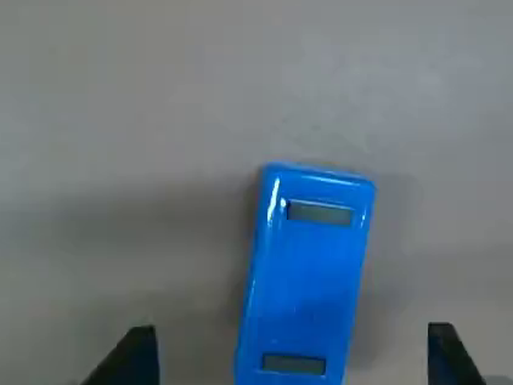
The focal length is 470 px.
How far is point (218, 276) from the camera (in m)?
0.249
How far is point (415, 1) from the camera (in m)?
0.249
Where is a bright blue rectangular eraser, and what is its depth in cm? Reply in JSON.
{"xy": [314, 213], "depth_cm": 21.3}
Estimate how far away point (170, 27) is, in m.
0.241
